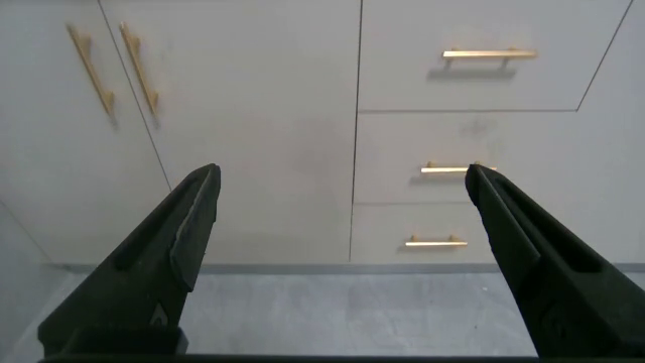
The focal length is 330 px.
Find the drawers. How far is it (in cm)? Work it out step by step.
Location: (474, 86)
Endpoints: (362, 54), (602, 54)
Span in the image = 602 − 362 = 240 px
Real span ≈ 37.7 cm
Distance from the camera = focal length × real span / span in the image = 330 × 37.7 / 240 = 51.8 cm
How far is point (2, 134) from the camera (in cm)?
60.2
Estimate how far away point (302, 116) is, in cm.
56.7
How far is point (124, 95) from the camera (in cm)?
55.4
